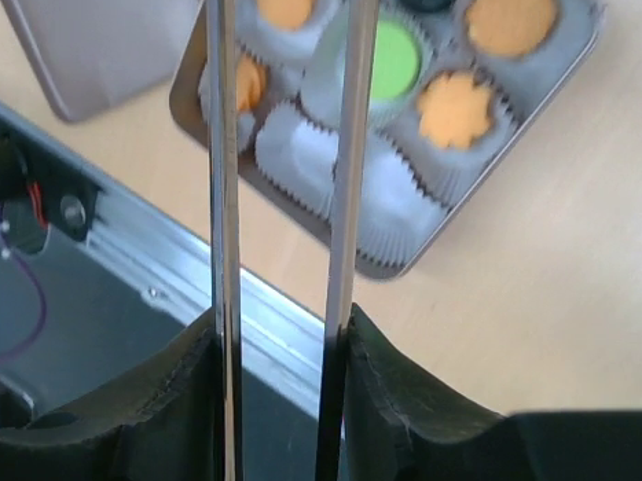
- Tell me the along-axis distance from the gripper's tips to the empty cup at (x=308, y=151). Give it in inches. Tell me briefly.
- About 7.4 inches along the axis.
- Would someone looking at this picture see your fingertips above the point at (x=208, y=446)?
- Yes.
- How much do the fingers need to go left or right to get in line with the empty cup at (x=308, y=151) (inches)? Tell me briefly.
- 0.4 inches right to line up with the empty cup at (x=308, y=151).
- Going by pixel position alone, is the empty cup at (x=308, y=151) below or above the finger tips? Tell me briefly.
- In the picture, the empty cup at (x=308, y=151) is above the finger tips.
